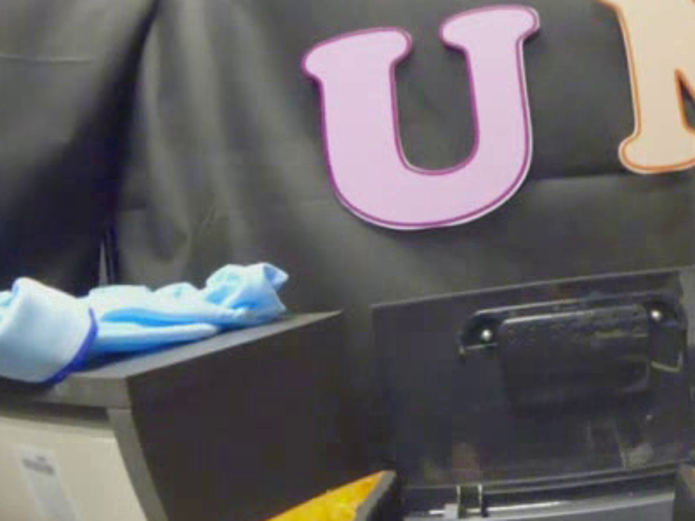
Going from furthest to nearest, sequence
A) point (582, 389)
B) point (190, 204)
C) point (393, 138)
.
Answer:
point (190, 204)
point (393, 138)
point (582, 389)

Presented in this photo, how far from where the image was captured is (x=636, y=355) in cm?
42.6

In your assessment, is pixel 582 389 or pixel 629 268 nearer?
pixel 582 389

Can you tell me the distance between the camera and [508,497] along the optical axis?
1.538ft

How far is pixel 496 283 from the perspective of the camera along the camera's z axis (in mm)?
672

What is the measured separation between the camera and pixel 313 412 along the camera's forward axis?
42.5 cm

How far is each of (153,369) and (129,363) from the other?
0.03 metres

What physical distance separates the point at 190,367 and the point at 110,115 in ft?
2.15

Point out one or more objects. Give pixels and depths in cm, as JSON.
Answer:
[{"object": "cabinet", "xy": [119, 461], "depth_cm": 23.4}, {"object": "clothes", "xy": [75, 322], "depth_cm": 25.4}]

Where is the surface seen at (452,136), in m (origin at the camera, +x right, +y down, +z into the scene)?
(0.125, -0.177, 0.686)

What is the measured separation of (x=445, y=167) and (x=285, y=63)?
0.973 feet

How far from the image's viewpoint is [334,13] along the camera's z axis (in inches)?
29.02

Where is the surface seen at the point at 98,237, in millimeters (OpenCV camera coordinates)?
(-374, -36, 781)

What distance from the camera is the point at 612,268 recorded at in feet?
2.04

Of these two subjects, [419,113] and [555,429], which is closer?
[555,429]

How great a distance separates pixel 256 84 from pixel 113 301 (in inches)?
21.81

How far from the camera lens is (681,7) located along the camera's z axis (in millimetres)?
568

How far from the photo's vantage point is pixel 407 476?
1.625 ft
